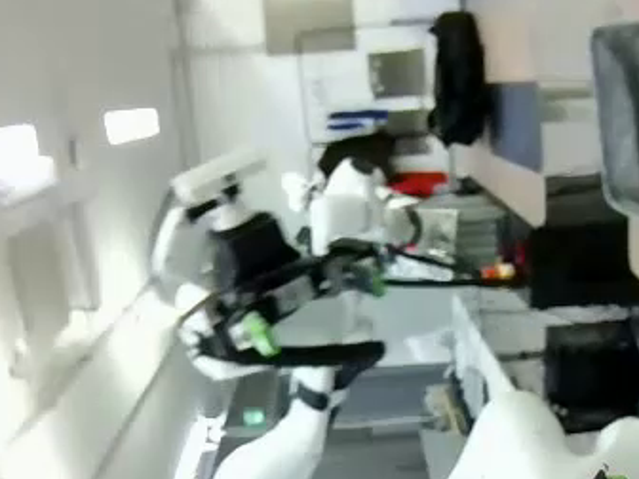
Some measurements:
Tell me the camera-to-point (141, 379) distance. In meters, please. 3.92 m
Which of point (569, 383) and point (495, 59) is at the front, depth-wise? point (495, 59)
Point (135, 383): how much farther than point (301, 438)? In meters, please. 3.10 m
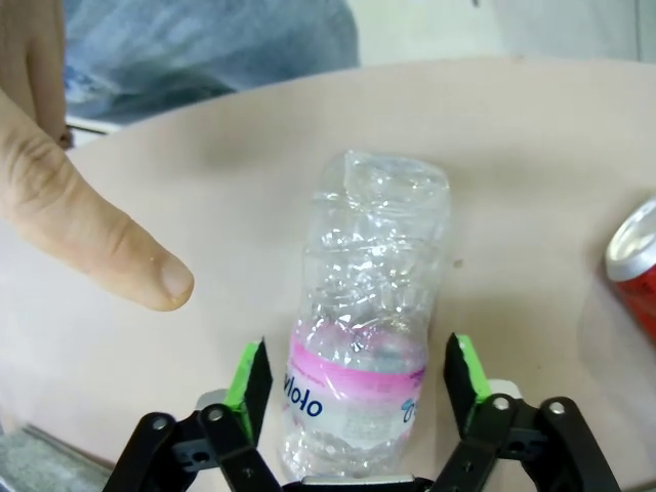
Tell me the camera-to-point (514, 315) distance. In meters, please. 0.15 m
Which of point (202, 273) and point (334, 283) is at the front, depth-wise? point (334, 283)
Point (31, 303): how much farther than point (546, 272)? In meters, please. 0.11 m
